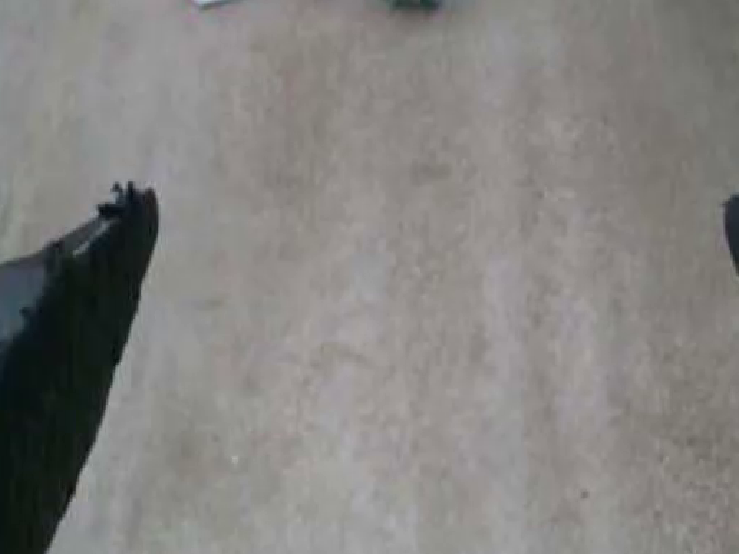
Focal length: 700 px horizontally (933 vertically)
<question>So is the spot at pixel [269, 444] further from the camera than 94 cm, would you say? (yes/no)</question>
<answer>No</answer>
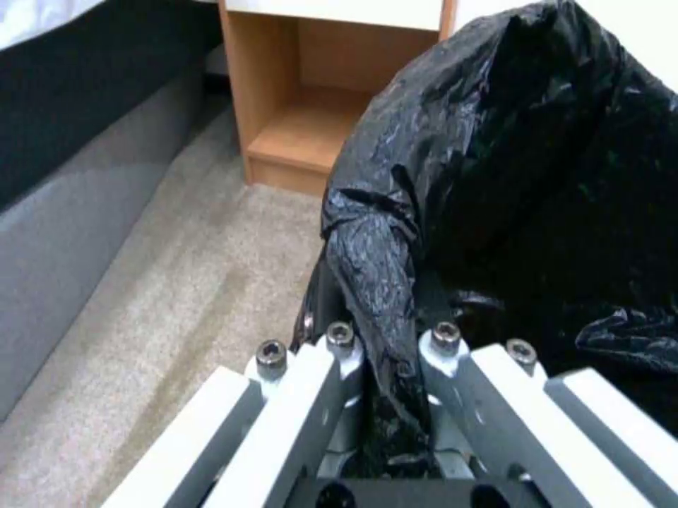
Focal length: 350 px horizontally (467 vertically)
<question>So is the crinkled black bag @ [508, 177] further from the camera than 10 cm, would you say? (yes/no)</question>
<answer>Yes</answer>
